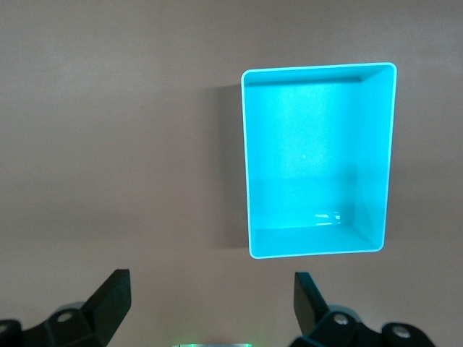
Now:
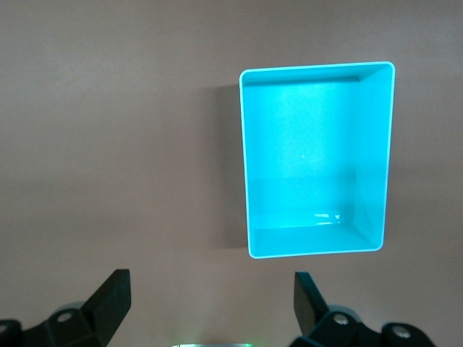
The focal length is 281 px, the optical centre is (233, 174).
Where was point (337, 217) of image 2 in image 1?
[337, 217]
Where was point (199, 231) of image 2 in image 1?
[200, 231]
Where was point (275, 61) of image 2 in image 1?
[277, 61]
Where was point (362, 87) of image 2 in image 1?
[364, 87]
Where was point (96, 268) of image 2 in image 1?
[96, 268]
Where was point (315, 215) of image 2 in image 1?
[316, 215]
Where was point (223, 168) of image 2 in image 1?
[224, 168]
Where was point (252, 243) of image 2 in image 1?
[253, 243]
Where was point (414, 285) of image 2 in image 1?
[414, 286]
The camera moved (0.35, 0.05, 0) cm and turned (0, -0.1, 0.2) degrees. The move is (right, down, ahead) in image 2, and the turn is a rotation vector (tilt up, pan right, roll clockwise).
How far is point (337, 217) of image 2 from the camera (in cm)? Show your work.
Match in image 1: (337, 217)
Lens distortion: small
Corrected for the turn = (337, 217) rotated by (0, 0.1, -0.2) degrees = (338, 217)
Parallax in x = 338 − 337 = 1 px, too small to triangulate
Depth ≈ 58.8 cm
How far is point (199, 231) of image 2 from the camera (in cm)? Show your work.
Match in image 1: (200, 231)
Lens distortion: small
Corrected for the turn = (200, 231) rotated by (0, 0.1, -0.2) degrees = (201, 231)
Parallax in x = 201 − 199 = 2 px, too small to triangulate
Depth ≈ 59.5 cm
